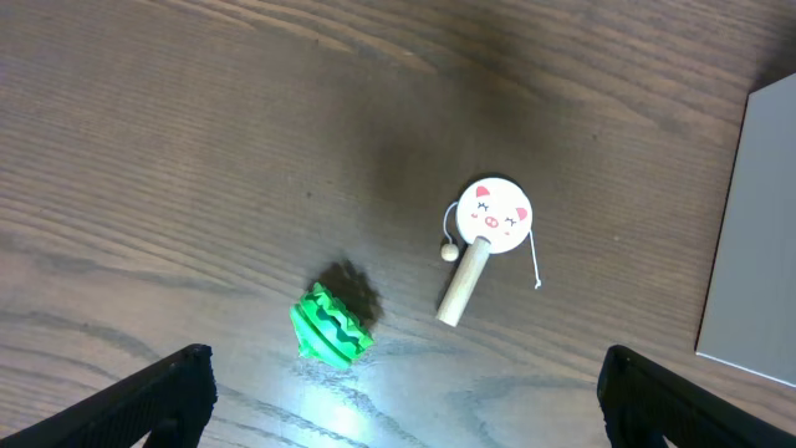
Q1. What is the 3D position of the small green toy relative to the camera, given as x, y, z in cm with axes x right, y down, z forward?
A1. (-3.6, 6.5, 22.6)

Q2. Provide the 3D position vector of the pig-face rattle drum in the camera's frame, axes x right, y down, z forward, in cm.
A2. (6.1, -0.9, 26.8)

